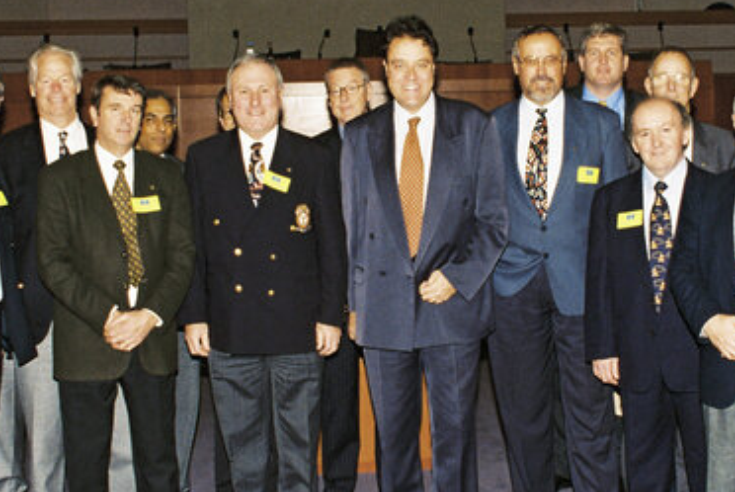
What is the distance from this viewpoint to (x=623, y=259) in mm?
3100

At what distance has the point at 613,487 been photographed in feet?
11.2

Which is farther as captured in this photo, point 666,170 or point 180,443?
point 180,443

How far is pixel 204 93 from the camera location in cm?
600

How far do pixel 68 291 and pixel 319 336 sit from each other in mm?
789

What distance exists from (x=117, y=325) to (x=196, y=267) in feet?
1.10

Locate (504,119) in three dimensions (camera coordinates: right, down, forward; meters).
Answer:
(0.48, -0.45, 3.53)

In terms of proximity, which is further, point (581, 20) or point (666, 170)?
point (581, 20)

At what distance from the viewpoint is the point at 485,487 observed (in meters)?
4.12

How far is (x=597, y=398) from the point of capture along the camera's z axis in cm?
341

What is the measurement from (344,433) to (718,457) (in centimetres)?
156

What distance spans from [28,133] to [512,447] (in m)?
2.00

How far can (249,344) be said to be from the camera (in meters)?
3.23

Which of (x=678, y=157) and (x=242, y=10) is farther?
(x=242, y=10)

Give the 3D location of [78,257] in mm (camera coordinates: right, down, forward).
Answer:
(-879, 34, 3138)

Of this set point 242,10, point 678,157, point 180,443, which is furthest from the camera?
point 242,10

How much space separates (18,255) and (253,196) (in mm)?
808

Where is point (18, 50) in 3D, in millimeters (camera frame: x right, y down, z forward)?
(-3679, -2074, 10799)

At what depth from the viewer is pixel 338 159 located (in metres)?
3.68

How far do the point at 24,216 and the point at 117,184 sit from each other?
0.47 meters

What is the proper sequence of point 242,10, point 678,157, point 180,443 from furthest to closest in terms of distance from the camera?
point 242,10 > point 180,443 > point 678,157

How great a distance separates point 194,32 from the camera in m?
9.82

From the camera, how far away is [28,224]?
345cm
